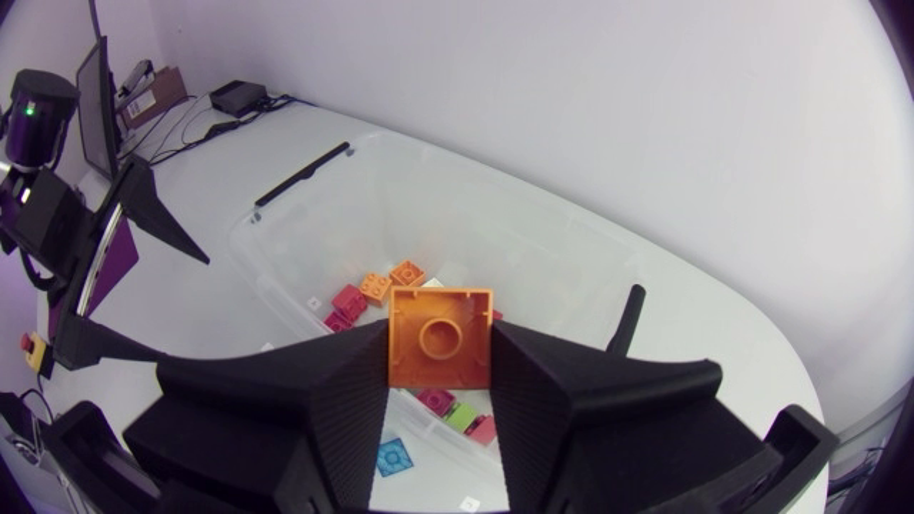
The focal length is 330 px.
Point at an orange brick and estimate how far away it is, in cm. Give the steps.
Position in the image: (439, 336)
Endpoints: (441, 287), (441, 389)
Apparent size = 389 - 287 = 102 px
True size ≈ 3.3 cm
Distance from the camera = focal length * true size / apparent size = 330 * 3.3 / 102 = 10.7 cm
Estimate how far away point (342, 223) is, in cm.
32.1
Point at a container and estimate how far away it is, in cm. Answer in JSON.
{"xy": [471, 180], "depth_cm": 27.4}
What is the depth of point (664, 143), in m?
0.37
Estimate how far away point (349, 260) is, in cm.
35.3
